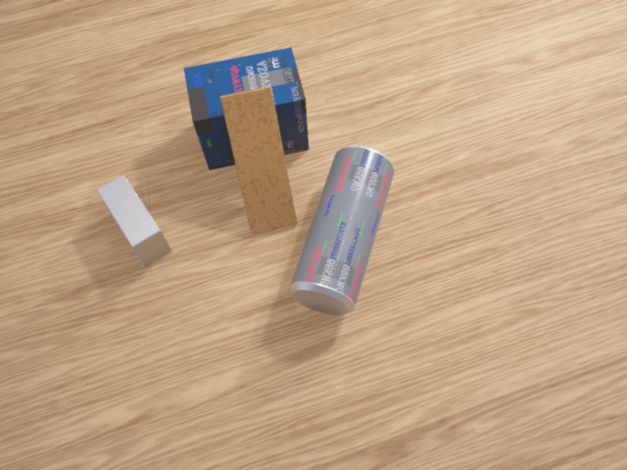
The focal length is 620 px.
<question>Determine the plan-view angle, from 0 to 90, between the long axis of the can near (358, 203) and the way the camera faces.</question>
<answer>Approximately 21 degrees</answer>
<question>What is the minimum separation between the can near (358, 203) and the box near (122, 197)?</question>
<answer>Approximately 4 inches</answer>
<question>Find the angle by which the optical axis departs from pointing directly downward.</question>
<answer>Approximately 26 degrees</answer>
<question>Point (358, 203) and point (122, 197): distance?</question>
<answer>Approximately 8 inches</answer>
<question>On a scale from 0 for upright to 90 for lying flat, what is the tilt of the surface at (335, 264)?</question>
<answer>Approximately 78 degrees</answer>
